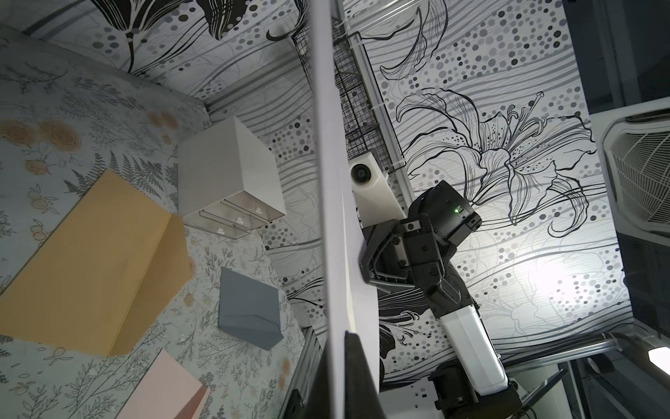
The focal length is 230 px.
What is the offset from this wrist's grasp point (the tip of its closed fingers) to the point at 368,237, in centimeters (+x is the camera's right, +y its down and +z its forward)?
(2.7, -2.7, 12.5)

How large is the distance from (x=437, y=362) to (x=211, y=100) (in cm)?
104.1

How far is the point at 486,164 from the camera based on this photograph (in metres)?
0.65

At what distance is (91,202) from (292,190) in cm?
46.2

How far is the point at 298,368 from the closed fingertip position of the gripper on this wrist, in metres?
0.67

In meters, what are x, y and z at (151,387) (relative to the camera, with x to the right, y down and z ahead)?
(-0.251, 0.220, 0.313)

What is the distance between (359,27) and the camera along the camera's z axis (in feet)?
2.02

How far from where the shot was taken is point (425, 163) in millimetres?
671

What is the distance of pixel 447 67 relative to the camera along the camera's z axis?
24.72 inches

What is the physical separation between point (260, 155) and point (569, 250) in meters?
0.87

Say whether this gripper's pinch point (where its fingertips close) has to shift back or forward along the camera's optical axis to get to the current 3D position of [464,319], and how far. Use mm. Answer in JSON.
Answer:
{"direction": "forward", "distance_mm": 242}

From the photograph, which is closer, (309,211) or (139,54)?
(139,54)

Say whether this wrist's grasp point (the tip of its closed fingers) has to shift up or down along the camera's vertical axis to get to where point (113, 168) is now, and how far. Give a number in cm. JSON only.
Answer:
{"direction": "up", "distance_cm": 11.1}

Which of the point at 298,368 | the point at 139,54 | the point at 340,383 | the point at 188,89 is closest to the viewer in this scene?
the point at 340,383

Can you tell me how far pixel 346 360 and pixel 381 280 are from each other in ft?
0.43

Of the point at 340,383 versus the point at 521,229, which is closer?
the point at 340,383

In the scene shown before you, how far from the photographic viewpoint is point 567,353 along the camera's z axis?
2.289 ft

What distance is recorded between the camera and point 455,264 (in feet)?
2.32

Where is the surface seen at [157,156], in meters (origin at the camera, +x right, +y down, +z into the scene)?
(-0.344, -0.097, 0.445)

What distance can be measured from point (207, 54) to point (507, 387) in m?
0.83

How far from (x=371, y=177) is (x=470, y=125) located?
1.793 ft

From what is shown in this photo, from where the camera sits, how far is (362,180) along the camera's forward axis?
0.25 m

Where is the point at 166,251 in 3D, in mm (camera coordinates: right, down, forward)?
(-284, 63, 386)

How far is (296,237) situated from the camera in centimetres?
76.2

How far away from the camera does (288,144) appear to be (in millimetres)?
714

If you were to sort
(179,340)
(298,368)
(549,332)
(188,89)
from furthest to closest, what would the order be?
(549,332), (298,368), (188,89), (179,340)

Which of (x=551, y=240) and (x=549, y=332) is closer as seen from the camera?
(x=551, y=240)
